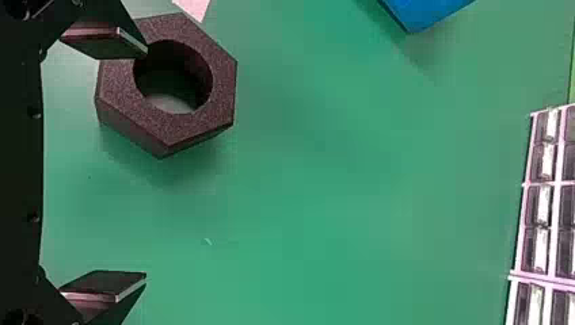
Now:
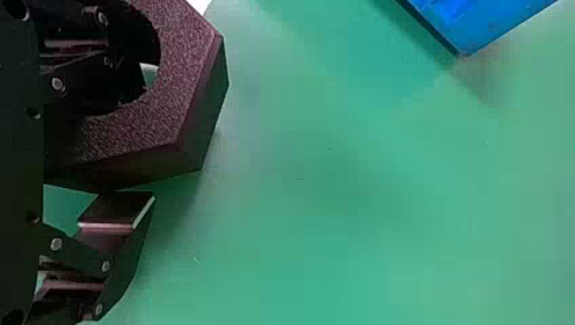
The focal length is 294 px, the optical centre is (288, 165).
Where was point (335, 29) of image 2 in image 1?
[311, 11]
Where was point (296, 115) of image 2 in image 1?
[281, 86]
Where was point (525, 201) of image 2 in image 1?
[445, 148]
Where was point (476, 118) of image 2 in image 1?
[416, 84]
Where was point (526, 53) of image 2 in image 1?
[466, 26]
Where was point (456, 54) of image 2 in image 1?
[405, 31]
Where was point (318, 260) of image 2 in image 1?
[296, 188]
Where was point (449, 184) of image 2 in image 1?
[390, 136]
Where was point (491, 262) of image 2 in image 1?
[414, 190]
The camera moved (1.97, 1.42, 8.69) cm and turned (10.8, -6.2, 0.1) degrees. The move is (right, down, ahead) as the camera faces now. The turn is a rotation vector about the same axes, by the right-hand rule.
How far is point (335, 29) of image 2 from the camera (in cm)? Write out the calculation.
Same point in image 1: (311, 11)
Lens distortion: small
Corrected for the turn = (311, 11) rotated by (-10.8, 6.2, -0.1) degrees = (340, 74)
Disparity in y = 74 - 29 = 45 px
Pixels from centre = 74 - 165 = -91 px
Depth = (focal length * move down - pixels from centre * move ahead) / disparity = (294 * 1.42 - (-91) * 8.69) / 45 = (417.48 - (-790.79)) / 45 = 1208.27 / 45 = 26.9 cm
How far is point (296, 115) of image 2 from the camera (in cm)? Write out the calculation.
Same point in image 1: (281, 86)
Lens distortion: small
Corrected for the turn = (281, 86) rotated by (-10.8, 6.2, -0.1) degrees = (313, 143)
Disparity in y = 143 - 115 = 28 px
Pixels from centre = 143 - 165 = -22 px
Depth = (focal length * move down - pixels from centre * move ahead) / disparity = (294 * 1.42 - (-22) * 8.69) / 28 = (417.48 - (-191.18)) / 28 = 608.66 / 28 = 21.7 cm
